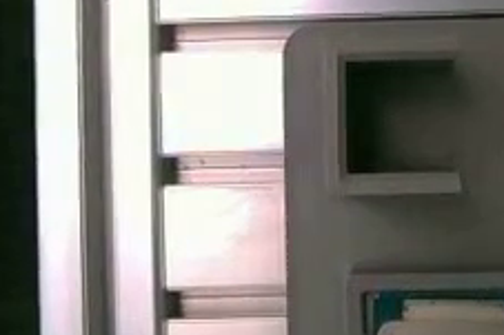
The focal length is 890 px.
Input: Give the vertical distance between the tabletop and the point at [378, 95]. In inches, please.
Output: 0.0
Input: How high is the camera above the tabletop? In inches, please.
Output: 10.2
